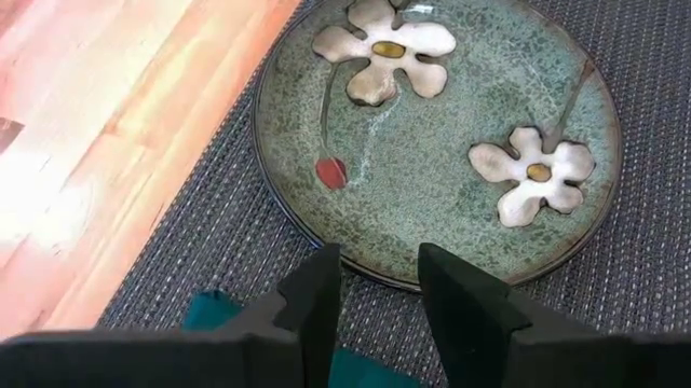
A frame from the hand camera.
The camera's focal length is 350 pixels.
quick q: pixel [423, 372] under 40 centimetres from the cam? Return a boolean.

True

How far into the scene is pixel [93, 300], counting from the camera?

About 0.188 metres

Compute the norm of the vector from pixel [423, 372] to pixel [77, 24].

About 0.329 metres

